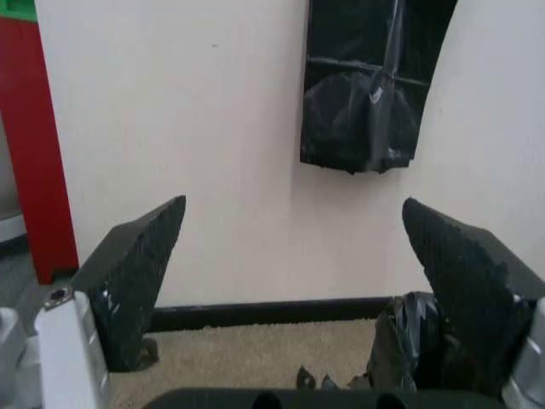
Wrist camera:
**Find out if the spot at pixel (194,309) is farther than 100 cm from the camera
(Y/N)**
N

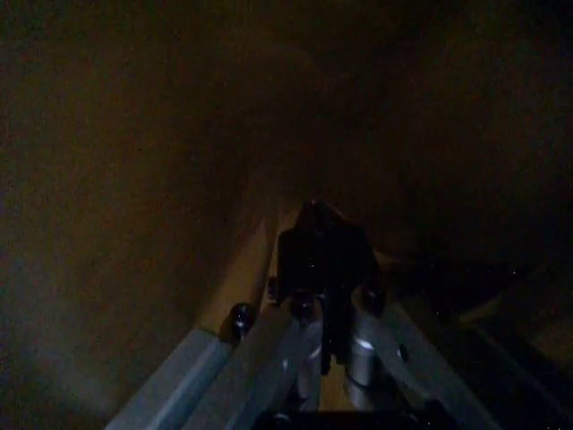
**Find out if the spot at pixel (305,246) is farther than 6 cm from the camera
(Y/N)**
Y

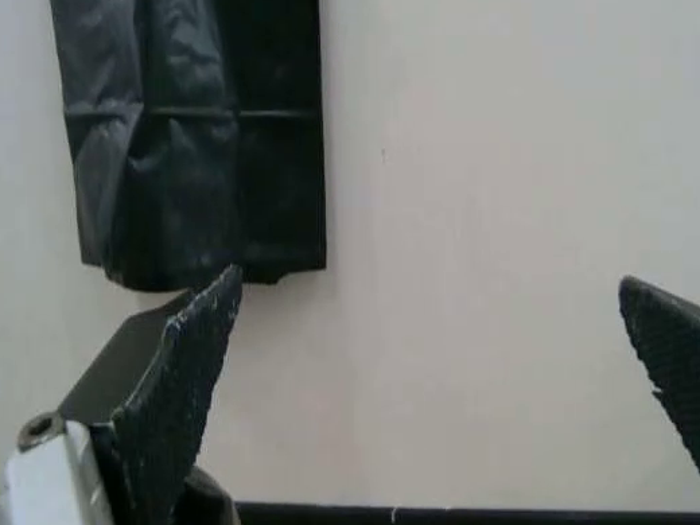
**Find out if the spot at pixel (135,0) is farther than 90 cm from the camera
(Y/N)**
N

